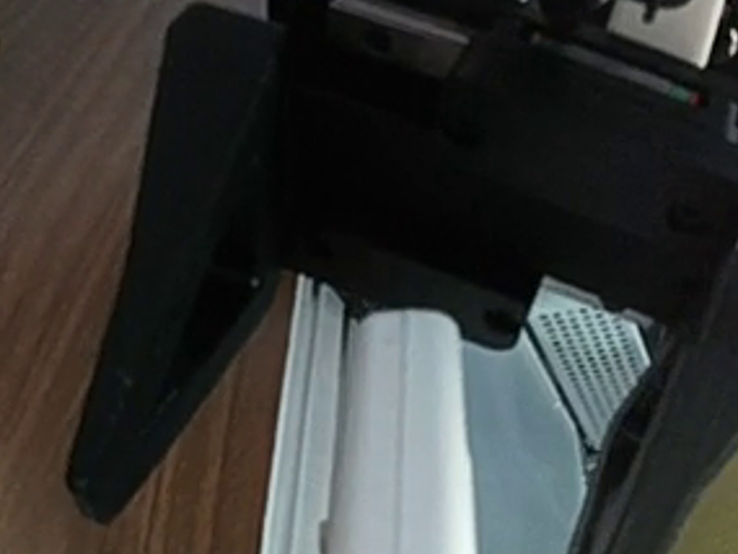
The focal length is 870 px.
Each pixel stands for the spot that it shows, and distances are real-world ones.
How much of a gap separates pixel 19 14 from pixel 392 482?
0.24m

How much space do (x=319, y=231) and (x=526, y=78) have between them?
0.06m

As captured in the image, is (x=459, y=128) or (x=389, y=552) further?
(x=459, y=128)

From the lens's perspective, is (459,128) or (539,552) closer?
(459,128)

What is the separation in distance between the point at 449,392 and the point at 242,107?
54mm

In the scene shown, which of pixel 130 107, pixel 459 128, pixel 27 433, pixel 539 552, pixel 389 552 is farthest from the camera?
pixel 539 552

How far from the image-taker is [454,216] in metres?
0.16

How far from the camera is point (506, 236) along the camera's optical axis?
0.16m

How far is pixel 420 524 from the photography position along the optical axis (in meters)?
0.09

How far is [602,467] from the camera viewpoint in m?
0.15

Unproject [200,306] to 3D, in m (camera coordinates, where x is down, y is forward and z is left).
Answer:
(0.005, 0.150, 0.029)

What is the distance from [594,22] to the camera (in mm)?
152

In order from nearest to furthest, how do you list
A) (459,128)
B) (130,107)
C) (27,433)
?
(459,128) → (27,433) → (130,107)

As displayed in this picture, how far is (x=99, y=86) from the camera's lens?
0.989 feet

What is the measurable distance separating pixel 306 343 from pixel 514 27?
26.3cm

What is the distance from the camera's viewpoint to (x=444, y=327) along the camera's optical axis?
120mm

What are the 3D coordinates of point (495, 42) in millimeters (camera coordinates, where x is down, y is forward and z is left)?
(-39, 140, -21)

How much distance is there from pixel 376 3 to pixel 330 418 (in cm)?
26.0

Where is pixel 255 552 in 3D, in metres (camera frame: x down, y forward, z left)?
(0.096, 0.291, 0.040)

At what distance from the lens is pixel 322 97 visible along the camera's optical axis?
0.15 m

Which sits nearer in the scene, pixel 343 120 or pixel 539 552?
pixel 343 120

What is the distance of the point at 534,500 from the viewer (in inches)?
26.36

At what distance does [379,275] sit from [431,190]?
2.3 centimetres
